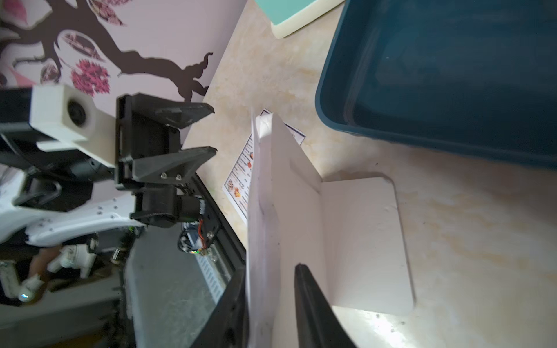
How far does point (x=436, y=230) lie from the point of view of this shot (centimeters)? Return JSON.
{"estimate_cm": 21.8}
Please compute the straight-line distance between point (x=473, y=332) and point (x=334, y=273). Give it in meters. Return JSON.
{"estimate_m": 0.138}
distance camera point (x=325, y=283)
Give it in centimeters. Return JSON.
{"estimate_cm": 26.1}
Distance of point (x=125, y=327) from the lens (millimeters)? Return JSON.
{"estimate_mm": 680}
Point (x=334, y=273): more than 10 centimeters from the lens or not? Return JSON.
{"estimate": true}
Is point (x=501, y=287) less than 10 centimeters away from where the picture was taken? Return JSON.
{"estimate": false}
